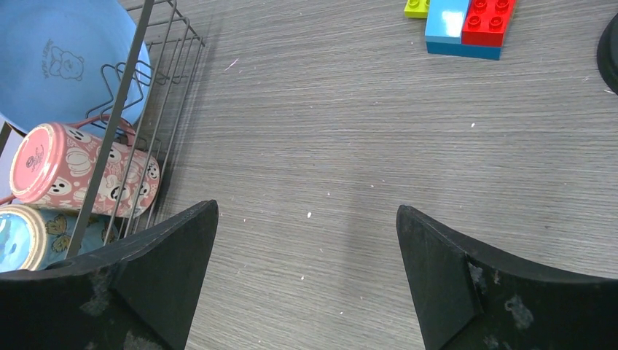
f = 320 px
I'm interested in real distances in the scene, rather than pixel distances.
pixel (x=221, y=329) to pixel (x=498, y=271) straight line = 33 centimeters.
depth at pixel (x=498, y=271) = 7 centimeters.
pixel (x=404, y=226) range from camera = 14 centimeters.
distance camera to pixel (x=221, y=329) = 33 centimeters.
